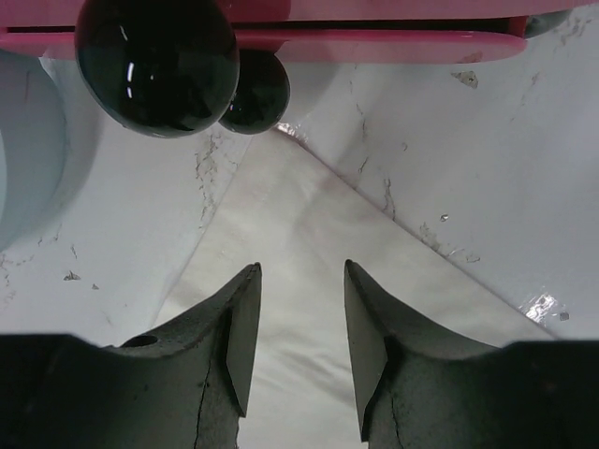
From where the picture was taken, point (164, 56) is about 8.2 cm away.
In this image, the depth of point (522, 43) is roughly 11.6 cm.
The 3D distance between point (522, 43) and point (158, 150) comes to 16.0 cm.
From the lens, point (530, 289) is about 17.9 cm away.
